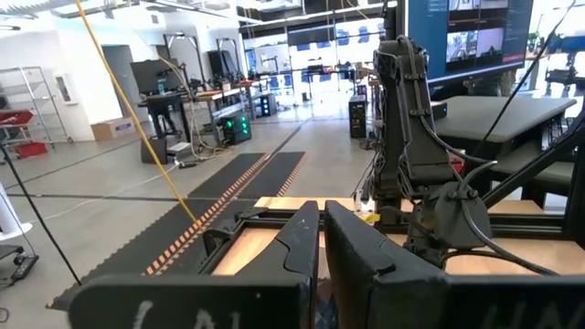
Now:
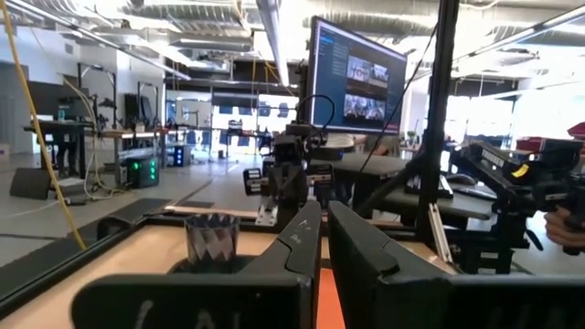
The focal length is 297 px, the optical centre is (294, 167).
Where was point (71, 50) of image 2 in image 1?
[157, 20]
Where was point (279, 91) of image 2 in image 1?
[357, 16]
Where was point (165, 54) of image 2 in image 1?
[236, 3]
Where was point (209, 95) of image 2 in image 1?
[285, 36]
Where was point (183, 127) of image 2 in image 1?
[264, 76]
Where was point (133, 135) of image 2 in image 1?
[222, 95]
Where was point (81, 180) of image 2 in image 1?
[188, 143]
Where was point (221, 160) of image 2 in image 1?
[306, 102]
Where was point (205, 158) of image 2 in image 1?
[290, 103]
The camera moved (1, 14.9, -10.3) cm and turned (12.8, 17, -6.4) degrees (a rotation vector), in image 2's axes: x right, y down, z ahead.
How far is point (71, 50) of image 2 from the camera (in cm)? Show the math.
Same point in image 1: (157, 20)
Lens distortion: small
Corrected for the turn = (157, 20) rotated by (-12.8, -17, 6.4) degrees = (67, 56)
Parallax in y = 56 - 50 = 6 px, too small to triangulate
Depth ≈ 540.9 cm
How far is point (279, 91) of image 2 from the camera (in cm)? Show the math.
Same point in image 1: (357, 16)
Lens distortion: small
Corrected for the turn = (357, 16) rotated by (-12.8, -17, 6.4) degrees = (278, 97)
Parallax in y = 97 - 91 = 6 px, too small to triangulate
Depth ≈ 606.7 cm
